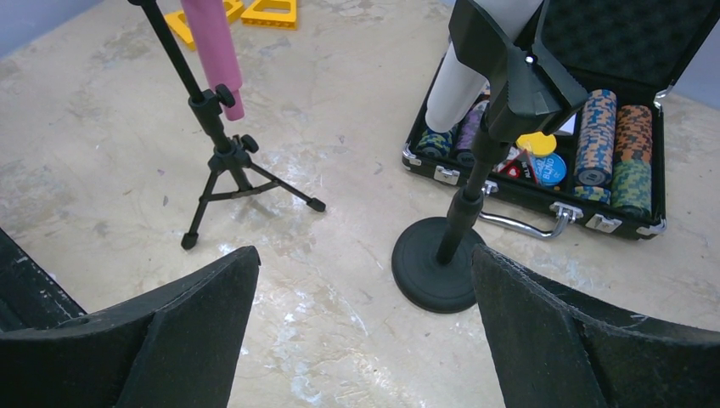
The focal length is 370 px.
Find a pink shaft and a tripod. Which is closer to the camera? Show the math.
Pink shaft: at (205, 17), depth ≈ 30.6 cm
Tripod: at (231, 159), depth ≈ 38.0 cm
Compare the depths: 30.6 < 38.0
Closer: pink shaft
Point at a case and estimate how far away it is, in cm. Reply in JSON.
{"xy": [646, 34], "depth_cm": 46.4}
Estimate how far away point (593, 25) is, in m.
0.477
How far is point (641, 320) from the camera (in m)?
0.076
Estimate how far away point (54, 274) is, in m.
0.412
